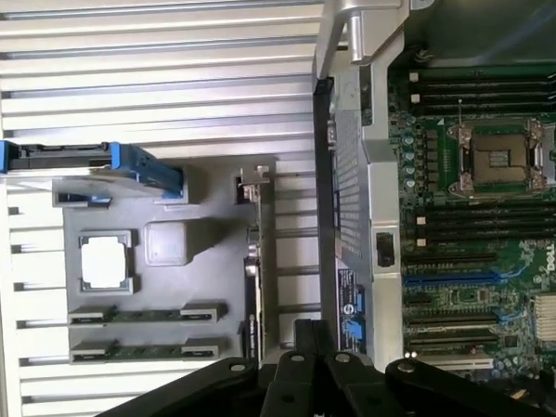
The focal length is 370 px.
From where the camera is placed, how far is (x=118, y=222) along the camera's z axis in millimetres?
374

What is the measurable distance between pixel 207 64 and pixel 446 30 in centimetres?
22.8

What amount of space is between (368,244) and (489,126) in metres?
0.23

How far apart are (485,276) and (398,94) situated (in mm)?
197

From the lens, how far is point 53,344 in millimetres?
380

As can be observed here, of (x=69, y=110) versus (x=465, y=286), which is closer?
(x=465, y=286)

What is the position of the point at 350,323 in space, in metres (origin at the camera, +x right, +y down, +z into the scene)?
(0.049, 0.078, 0.243)

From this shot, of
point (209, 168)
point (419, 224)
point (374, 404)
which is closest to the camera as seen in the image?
point (374, 404)

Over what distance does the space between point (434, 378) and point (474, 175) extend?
12.25 inches

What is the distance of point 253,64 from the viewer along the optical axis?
1.254 ft

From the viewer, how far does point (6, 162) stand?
0.22 metres

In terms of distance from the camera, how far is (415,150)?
35.6cm

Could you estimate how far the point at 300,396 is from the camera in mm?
84

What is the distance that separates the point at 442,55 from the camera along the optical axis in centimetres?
33.9

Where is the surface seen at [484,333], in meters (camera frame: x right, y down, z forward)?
(0.204, 0.124, 0.351)

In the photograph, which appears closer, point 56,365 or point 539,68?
point 539,68

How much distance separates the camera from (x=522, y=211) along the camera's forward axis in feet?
1.15

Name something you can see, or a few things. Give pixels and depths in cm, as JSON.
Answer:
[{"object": "ram", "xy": [140, 317], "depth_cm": 36.2}]
